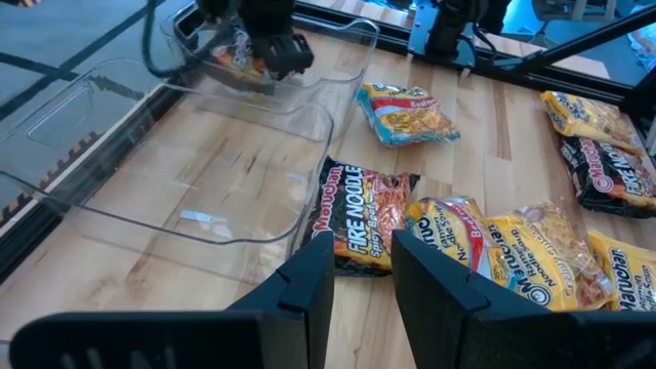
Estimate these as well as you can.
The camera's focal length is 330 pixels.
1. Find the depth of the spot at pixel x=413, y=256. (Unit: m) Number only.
0.08
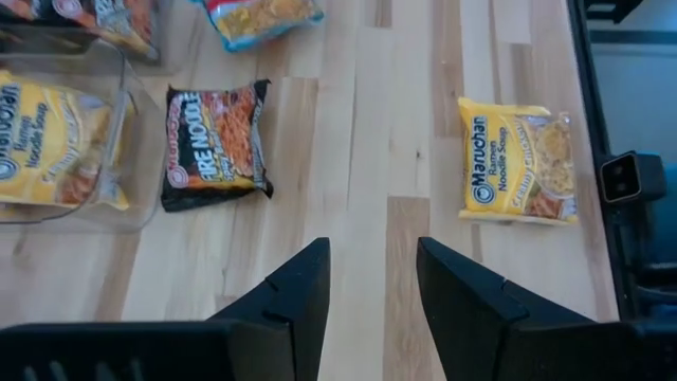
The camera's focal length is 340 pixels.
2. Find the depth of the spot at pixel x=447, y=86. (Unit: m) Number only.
0.42
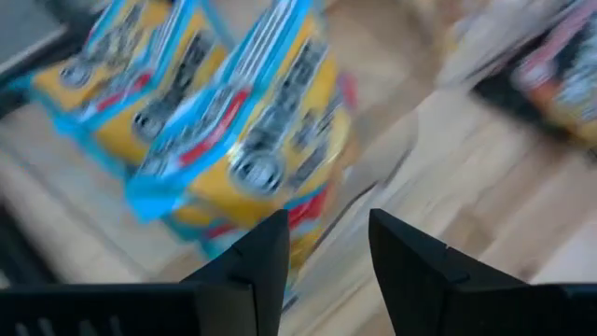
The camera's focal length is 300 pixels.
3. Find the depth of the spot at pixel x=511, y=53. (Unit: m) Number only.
0.27
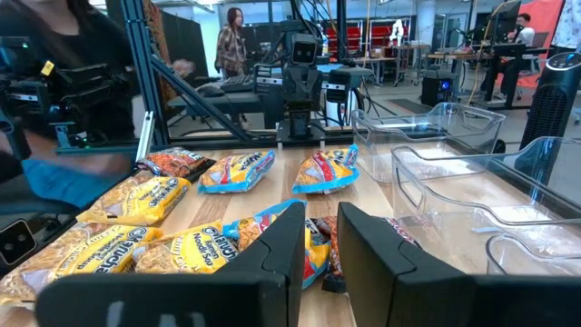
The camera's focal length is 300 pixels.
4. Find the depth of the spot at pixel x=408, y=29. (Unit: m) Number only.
4.70
